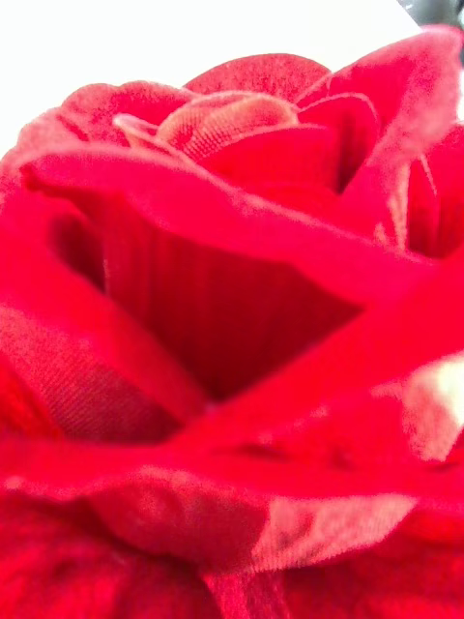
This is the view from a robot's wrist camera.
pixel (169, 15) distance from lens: 200 mm.
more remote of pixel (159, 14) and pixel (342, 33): Pixel (342, 33).
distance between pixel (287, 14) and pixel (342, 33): 61 mm.
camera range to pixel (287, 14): 248 mm.
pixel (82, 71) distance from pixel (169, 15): 61 mm.
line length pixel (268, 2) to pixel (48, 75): 155 mm.
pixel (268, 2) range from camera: 237 mm.
